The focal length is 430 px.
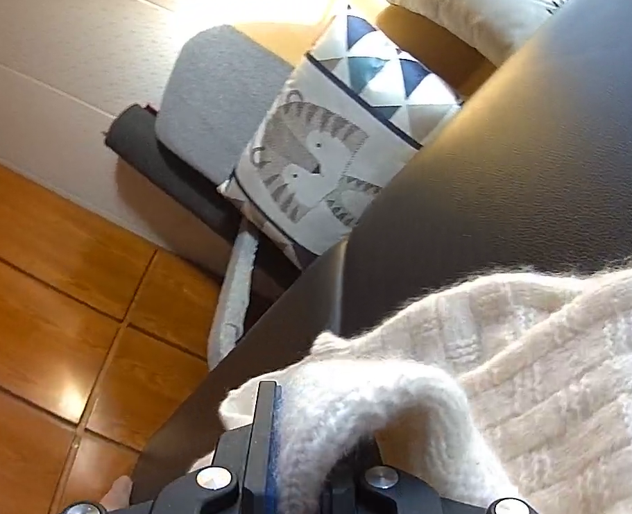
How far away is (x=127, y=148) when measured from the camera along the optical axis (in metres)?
1.11

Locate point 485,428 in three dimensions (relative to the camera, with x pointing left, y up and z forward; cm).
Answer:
(-6.2, -6.0, 13.6)

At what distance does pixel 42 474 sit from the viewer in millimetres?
805

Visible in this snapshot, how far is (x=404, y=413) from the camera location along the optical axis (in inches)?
3.99

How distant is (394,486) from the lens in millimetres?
77

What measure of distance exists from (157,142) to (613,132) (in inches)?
44.69

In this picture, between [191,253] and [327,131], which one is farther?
[191,253]

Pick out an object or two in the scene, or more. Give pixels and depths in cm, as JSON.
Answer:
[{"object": "tiger-print cushion", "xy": [325, 161], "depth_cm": 79.6}, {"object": "cream knitted sweater", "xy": [574, 411], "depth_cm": 10.8}]

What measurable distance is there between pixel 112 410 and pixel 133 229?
27.90 inches

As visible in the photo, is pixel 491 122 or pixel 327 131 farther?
pixel 327 131

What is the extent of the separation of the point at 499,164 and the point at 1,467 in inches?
45.97

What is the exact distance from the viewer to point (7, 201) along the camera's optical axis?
1223mm

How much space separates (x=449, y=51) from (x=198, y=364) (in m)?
1.14

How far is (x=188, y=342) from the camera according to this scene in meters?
1.34

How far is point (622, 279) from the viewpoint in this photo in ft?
0.38

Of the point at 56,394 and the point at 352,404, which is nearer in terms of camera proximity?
the point at 352,404

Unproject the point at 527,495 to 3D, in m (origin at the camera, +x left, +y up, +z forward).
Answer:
(-0.067, -0.072, 0.104)

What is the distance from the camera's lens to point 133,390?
1.12 metres
